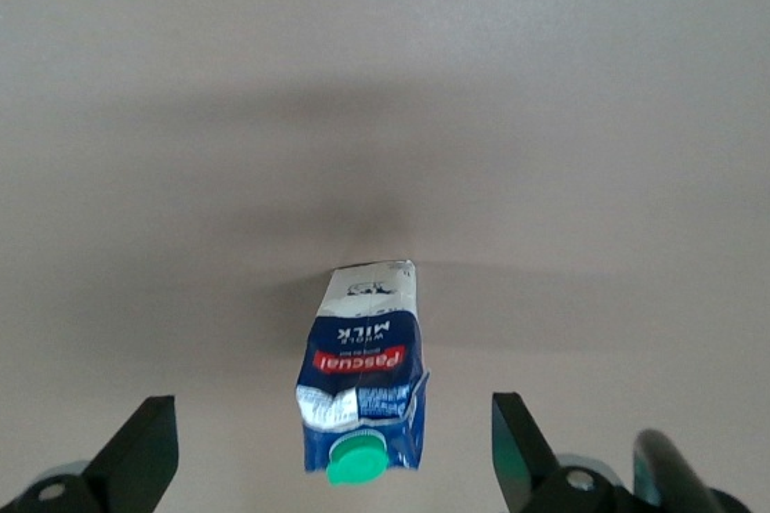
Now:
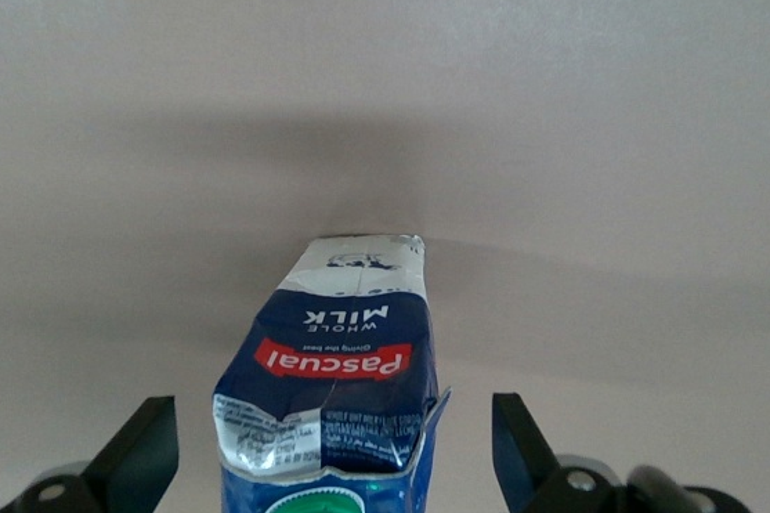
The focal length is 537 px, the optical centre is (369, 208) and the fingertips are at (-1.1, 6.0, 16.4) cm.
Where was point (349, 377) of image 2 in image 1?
[368, 370]
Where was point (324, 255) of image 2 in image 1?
[344, 285]
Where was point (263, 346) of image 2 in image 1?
[317, 355]
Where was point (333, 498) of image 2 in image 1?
[367, 436]
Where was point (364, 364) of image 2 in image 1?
[377, 361]
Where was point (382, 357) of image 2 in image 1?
[387, 355]
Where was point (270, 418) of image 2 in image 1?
[328, 396]
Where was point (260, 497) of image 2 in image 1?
[327, 440]
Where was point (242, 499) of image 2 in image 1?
[317, 442]
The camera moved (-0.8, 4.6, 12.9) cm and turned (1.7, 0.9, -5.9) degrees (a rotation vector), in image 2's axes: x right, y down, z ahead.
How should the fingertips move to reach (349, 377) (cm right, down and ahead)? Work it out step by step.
Match in image 1: (368, 370)
Lens distortion: small
Without the rotation = (368, 370) rotated by (-1.7, -0.9, 5.9) degrees = (342, 386)
Disparity in y = 386 - 377 = 9 px, too small to triangulate
Estimated depth: about 17.5 cm
Right of the camera = (x - centre x) * depth / focal length = (349 - 369) * 17.5 / 537 = -0.7 cm
Down from the camera = (y - centre y) * depth / focal length = (377 - 208) * 17.5 / 537 = 5.5 cm
From the fingertips = (right, down, depth) - fingertips = (-0.7, 5.5, 17.5) - (-1.1, 6.0, 16.4) = (0.4, -0.5, 1.1) cm
Between the fingers? maybe
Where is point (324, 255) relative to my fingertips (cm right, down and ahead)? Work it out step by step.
Match in image 1: (344, 285)
Lens distortion: small
Without the rotation = (344, 285) rotated by (-1.7, -0.9, 5.9) degrees = (327, 298)
Disparity in y = 298 - 255 = 43 px
Pixels from centre = 298 - 208 = 90 px
Depth = (focal length * move down - pixels from centre * move ahead) / disparity = (537 * 4.6 - 90 * 12.9) / 43 = (2470.2 - 1161) / 43 = 1309.2 / 43 = 30.4 cm
Right of the camera = (x - centre x) * depth / focal length = (324 - 369) * 30.4 / 537 = -2.5 cm
Down from the camera = (y - centre y) * depth / focal length = (255 - 208) * 30.4 / 537 = 2.7 cm
From the fingertips = (right, down, depth) - fingertips = (-2.5, 2.7, 30.4) - (-1.1, 6.0, 16.4) = (-1.4, -3.3, 14.0) cm
Between the fingers? no
